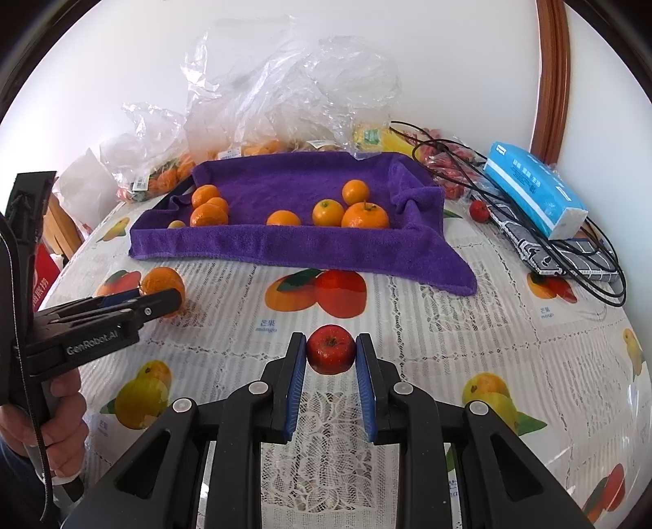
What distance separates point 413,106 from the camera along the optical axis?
1.293 feet

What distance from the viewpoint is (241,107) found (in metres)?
0.298

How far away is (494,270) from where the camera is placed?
209 mm

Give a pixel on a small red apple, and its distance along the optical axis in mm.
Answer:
(330, 349), 105 mm

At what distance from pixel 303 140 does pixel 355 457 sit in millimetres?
422

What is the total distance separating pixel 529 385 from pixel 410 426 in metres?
0.147

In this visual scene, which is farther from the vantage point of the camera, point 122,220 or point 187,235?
point 122,220

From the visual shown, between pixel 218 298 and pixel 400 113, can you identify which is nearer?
pixel 218 298

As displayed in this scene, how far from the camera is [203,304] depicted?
200mm

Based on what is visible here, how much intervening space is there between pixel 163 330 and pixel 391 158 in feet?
1.154

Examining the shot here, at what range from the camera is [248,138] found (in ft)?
1.142

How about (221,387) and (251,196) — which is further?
(251,196)

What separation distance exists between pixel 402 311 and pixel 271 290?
10.9 cm

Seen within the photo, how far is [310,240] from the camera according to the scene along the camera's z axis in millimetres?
207

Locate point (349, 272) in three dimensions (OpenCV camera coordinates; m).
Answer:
(0.016, -0.004, 0.217)

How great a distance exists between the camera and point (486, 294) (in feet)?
0.626

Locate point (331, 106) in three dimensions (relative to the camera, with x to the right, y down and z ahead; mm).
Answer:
(1, -206, 253)

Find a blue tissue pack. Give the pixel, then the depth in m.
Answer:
[534, 191], 0.224 m

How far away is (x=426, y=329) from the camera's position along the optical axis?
0.174 meters
